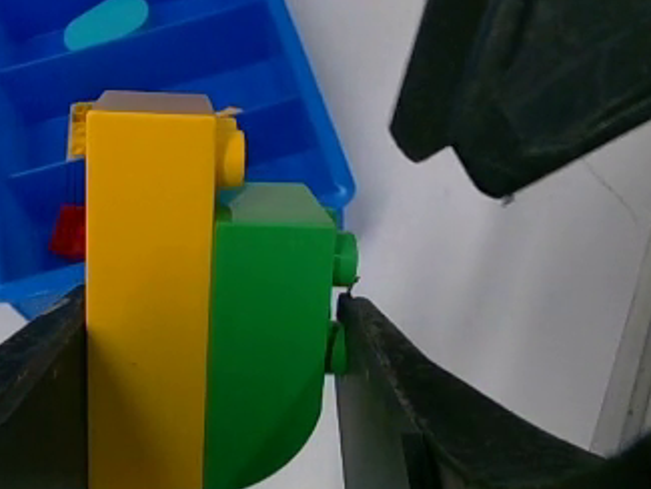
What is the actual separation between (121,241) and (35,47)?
0.499m

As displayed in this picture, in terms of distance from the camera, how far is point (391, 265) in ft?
1.559

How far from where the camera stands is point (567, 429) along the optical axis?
0.428 m

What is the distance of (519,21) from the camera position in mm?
107

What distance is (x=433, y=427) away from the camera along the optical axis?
0.281 ft

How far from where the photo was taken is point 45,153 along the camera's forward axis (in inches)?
20.25

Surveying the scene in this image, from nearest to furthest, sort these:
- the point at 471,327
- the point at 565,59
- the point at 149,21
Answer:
the point at 565,59 < the point at 471,327 < the point at 149,21

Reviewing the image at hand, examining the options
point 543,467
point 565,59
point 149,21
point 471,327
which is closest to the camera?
point 543,467

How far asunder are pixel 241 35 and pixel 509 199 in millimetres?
202

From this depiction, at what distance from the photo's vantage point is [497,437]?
3.26 inches

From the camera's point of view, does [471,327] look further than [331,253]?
Yes

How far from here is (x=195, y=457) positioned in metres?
0.130

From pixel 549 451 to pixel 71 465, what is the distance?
73mm

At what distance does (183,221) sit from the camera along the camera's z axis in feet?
0.390

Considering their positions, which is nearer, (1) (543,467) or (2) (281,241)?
(1) (543,467)

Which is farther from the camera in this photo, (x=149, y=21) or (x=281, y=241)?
(x=149, y=21)

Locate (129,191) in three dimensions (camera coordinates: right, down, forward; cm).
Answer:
(-3.0, -0.8, 11.7)

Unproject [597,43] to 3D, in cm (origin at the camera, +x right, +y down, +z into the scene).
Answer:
(3.5, -2.6, 10.5)

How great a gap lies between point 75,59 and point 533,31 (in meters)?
0.432

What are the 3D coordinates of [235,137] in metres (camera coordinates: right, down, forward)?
(-0.014, -0.017, 0.122)

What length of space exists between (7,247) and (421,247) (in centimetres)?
23.9

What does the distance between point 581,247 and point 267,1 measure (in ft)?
0.774

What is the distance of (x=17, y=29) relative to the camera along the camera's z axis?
55.0 centimetres
